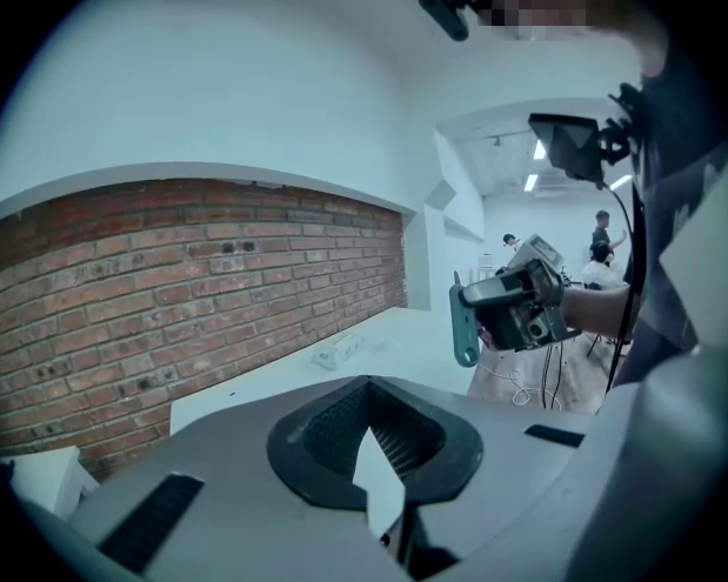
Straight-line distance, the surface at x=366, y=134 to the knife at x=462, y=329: 1.022m.
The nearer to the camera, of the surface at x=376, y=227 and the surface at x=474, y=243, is the surface at x=376, y=227.
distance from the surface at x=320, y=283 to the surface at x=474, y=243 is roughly 4.221m
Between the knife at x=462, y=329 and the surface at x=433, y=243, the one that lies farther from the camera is the surface at x=433, y=243.
